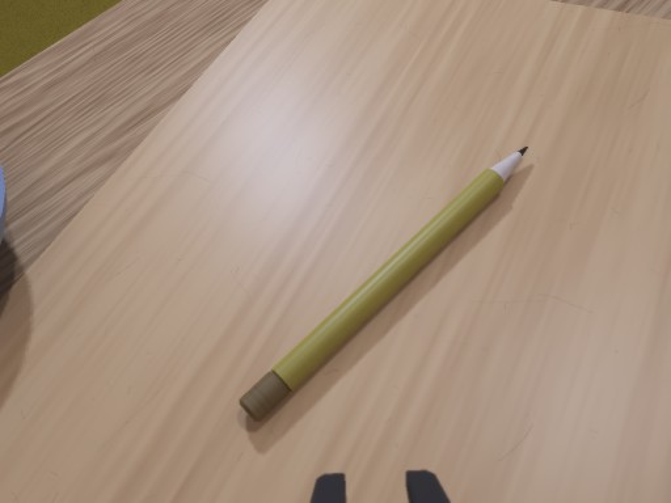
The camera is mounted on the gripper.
Prompt: How much space is there between your fingertips and the surface at 602,157?
A: 311 millimetres
B: 104 millimetres
C: 180 millimetres
D: 60 millimetres
Response: C: 180 millimetres

Prompt: Estimate how far the surface at 271,197 sits to the left or right of the gripper tips.
A: 32 millimetres right
B: 32 millimetres left
Response: B: 32 millimetres left

Prompt: Compared with the jaws, is the surface at 539,157 on the left or the right?
A: left
B: right
Response: B: right

Prompt: If the hand keeps moving straight where it points, how far until the fingertips are level with the pen?
A: 101 millimetres
B: 68 millimetres
Response: A: 101 millimetres

Prompt: Along the direction of approach, how far does the surface at 271,197 lie ahead of the tips?
A: 84 millimetres
B: 153 millimetres
Response: B: 153 millimetres

Prompt: In the approach direction, what's the distance between the fingertips and the surface at 539,157?
A: 148 millimetres
B: 33 millimetres
C: 70 millimetres
Response: A: 148 millimetres

